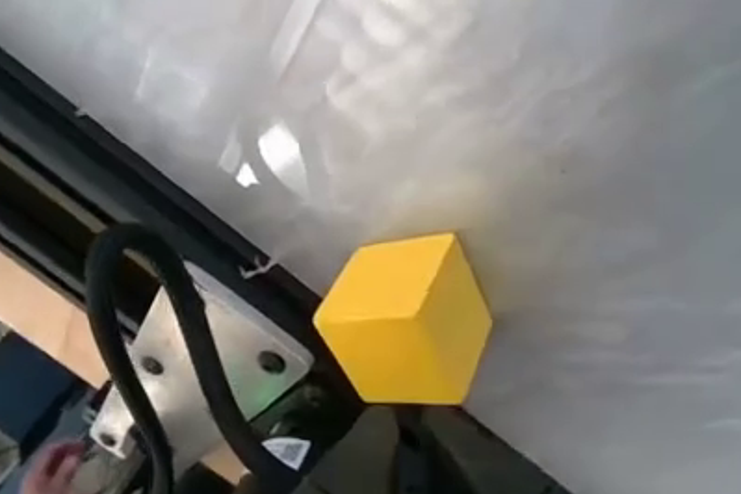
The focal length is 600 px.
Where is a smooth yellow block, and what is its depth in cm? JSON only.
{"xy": [407, 322], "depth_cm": 12.8}
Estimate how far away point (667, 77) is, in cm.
10.5
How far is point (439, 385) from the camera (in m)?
0.137
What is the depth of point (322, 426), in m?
0.196
